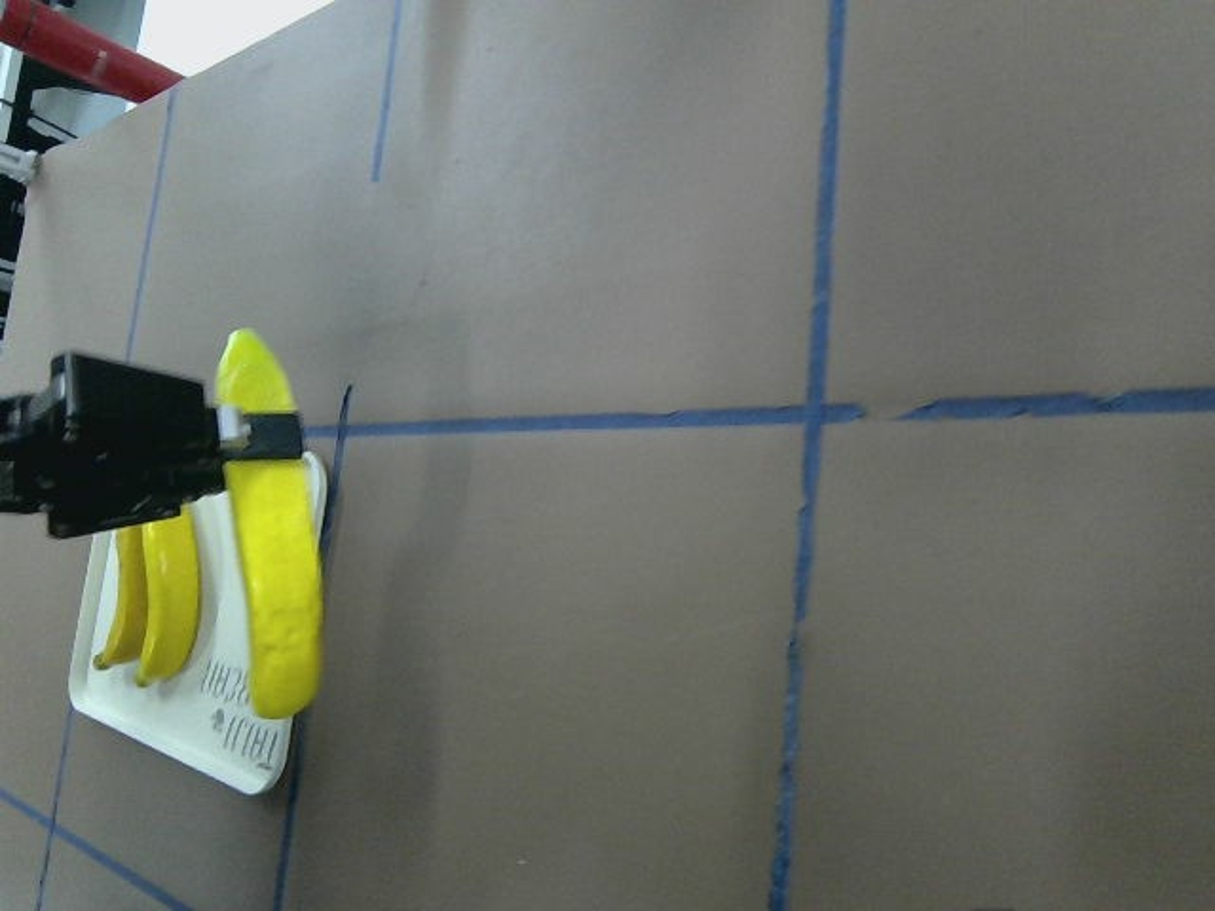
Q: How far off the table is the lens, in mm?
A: 410
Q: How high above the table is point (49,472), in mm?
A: 231
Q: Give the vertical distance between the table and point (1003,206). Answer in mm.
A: 0
